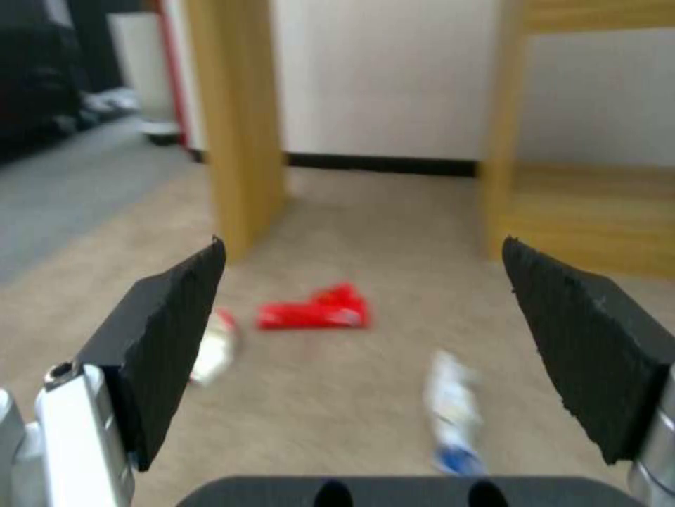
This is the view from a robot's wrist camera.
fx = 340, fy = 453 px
Query: Give a pixel on the blue-white wrapper, and its distance along the optical axis in centimetres.
Result: (454, 412), 48.1cm
Query: Check: the spot at (234, 101) nearer than 70cm to camera?
Result: No.
